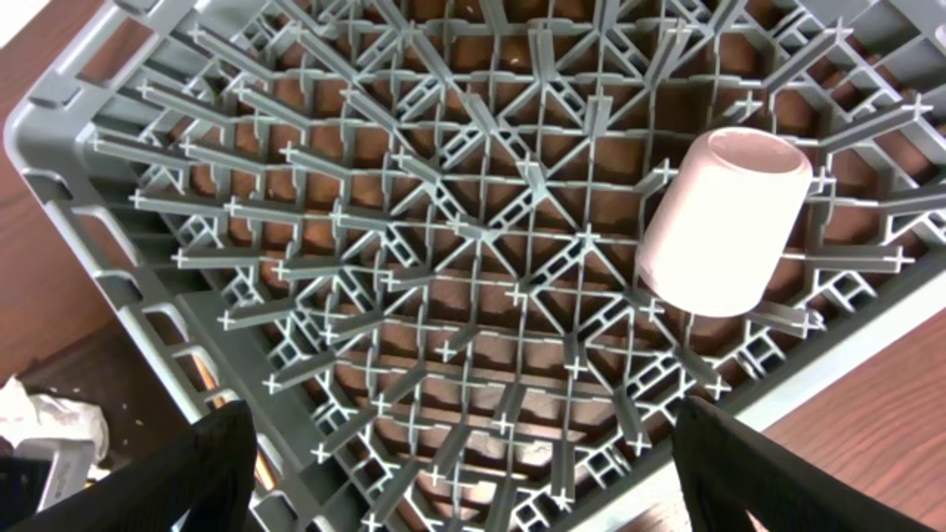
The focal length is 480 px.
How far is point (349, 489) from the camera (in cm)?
37.3
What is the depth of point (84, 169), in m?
0.38
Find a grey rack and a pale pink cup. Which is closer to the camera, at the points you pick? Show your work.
Grey rack: at (136, 157), depth ≈ 37.2 cm
Pale pink cup: at (711, 249), depth ≈ 25.0 cm
Depths: 25.0 < 37.2
Closer to the camera: pale pink cup
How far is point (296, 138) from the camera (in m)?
0.39
